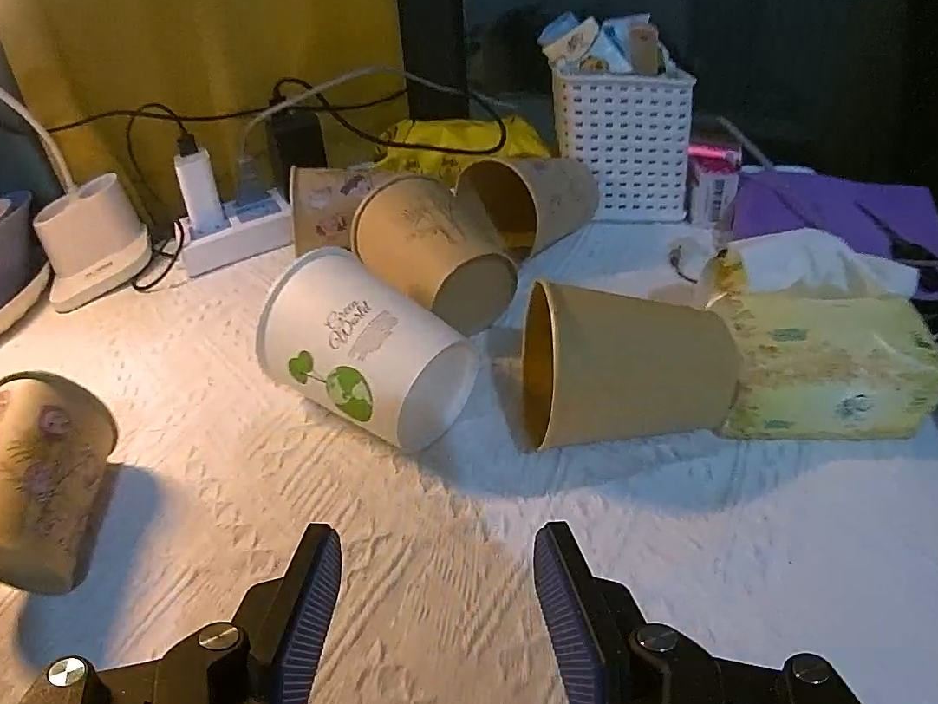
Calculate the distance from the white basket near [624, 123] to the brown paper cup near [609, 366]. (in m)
0.239 meters
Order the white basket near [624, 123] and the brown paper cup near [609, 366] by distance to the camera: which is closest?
The brown paper cup
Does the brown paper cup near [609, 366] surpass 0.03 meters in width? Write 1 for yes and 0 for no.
1
